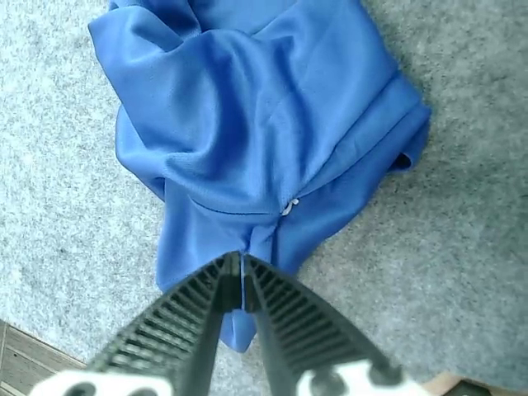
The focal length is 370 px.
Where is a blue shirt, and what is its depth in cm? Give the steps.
Pixel: (256, 124)
Opposite edges: (116, 155), (416, 90)
Apparent span = √((416 - 116)² + (155 - 90)²) = 307 px
Real span ≈ 16.0 cm
Distance from the camera = focal length · real span / apparent span = 370 · 16.0 / 307 = 19.3 cm
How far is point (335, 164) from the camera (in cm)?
17.8
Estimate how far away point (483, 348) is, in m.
0.190
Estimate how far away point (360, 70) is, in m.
0.177
